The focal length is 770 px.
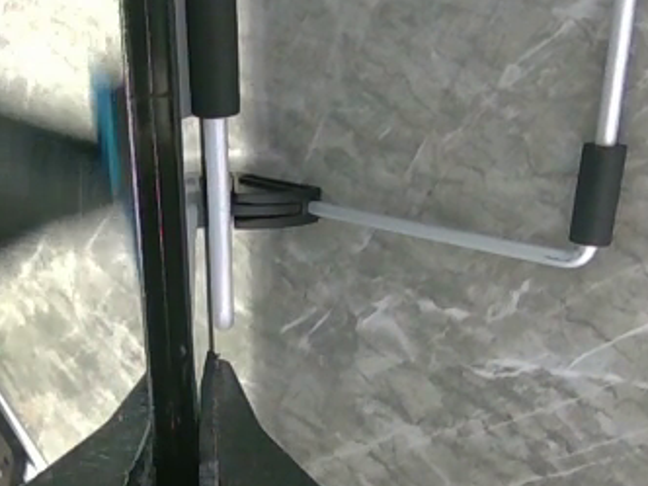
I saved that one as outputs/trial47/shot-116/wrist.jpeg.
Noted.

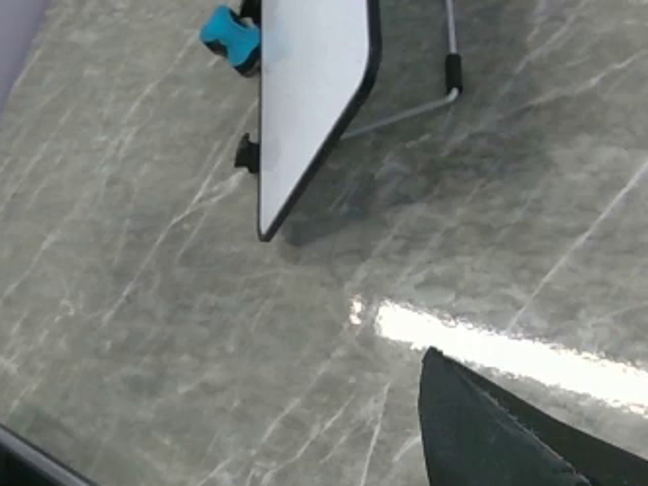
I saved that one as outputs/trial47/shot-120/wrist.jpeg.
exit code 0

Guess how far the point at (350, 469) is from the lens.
around 47.1 cm

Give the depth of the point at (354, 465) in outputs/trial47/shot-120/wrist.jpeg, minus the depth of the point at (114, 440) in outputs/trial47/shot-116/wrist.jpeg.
37.6 cm

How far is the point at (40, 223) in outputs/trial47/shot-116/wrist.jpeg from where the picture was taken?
around 18.8 cm

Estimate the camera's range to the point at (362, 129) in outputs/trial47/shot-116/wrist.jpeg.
around 26.1 cm

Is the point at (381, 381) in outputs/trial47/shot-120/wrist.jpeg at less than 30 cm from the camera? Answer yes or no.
no

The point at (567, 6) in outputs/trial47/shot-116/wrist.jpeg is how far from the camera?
around 21.0 cm

